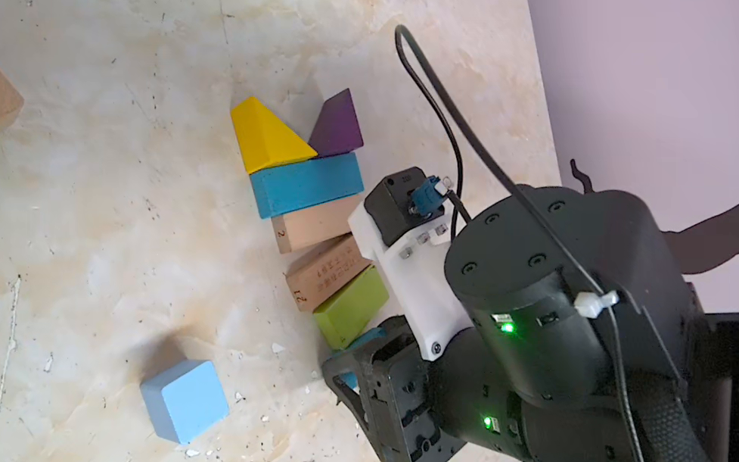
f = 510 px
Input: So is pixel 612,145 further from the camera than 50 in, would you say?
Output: no
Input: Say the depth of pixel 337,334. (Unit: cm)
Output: 35.4 cm
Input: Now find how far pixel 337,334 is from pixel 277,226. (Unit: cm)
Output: 8.2 cm
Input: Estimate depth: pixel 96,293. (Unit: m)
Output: 0.259 m
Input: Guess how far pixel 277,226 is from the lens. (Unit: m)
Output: 0.340 m
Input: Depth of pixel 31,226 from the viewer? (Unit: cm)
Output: 24.2 cm
